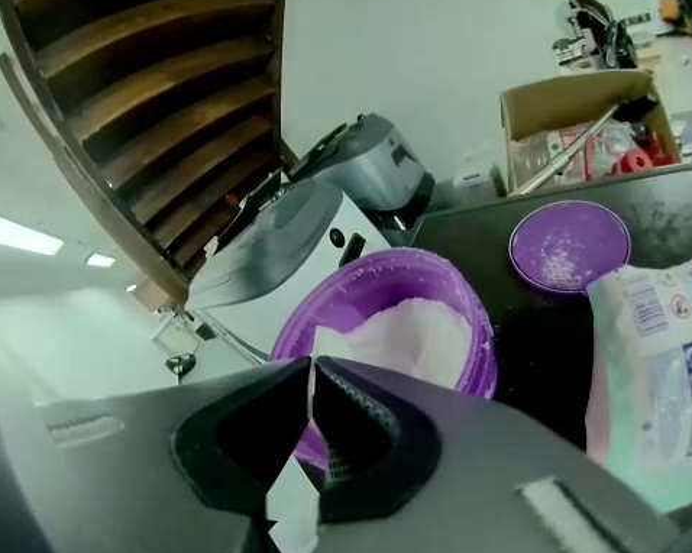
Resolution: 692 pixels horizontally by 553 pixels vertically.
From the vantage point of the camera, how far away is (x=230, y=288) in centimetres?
42.9

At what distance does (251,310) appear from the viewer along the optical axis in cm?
43.9

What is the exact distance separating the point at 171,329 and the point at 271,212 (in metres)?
4.43

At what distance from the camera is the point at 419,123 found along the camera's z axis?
3.541 ft

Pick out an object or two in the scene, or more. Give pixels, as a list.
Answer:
- bucket (474, 322)
- detergent bag (691, 365)

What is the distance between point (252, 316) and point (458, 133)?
4.539 feet

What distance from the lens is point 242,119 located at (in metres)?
1.18

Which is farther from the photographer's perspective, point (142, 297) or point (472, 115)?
point (142, 297)

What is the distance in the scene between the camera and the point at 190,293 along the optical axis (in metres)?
0.61

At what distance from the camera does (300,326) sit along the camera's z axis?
214 millimetres

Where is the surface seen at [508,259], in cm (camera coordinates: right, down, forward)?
(24.2, -1.9, 29.1)

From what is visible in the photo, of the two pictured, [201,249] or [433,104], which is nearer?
[433,104]

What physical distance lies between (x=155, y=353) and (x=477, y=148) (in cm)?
515.3

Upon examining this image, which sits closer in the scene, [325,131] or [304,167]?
[304,167]

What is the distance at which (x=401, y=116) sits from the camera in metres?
1.07

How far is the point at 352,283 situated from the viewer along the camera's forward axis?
22.5cm

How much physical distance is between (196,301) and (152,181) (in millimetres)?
921

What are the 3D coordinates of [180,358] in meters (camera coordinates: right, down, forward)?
(-2.893, 1.552, 3.177)
